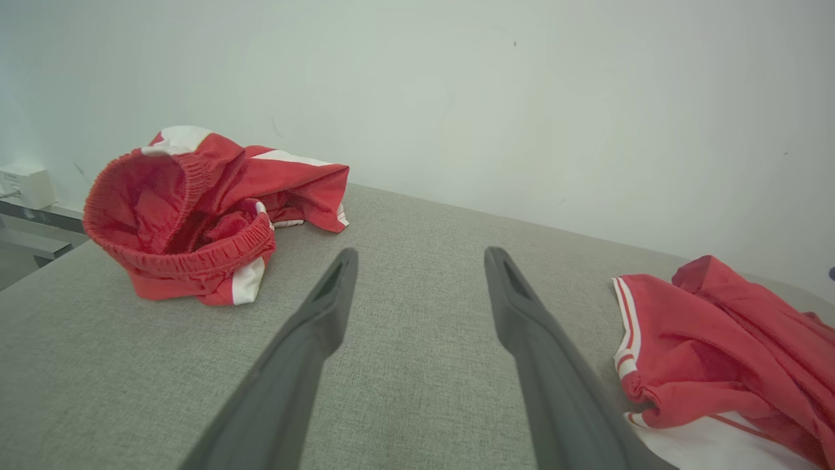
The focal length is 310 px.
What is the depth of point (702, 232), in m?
0.63
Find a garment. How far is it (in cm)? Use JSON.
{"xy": [190, 200], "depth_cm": 21.2}
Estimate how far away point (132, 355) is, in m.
0.19
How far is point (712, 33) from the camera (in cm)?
47.5
